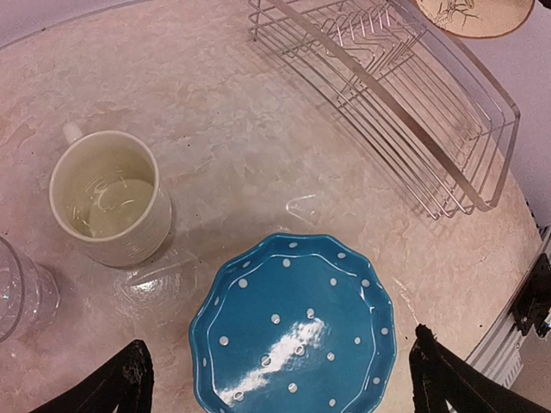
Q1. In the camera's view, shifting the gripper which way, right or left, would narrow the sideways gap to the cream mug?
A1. Left

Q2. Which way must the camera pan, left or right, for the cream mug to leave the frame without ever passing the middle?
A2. Right

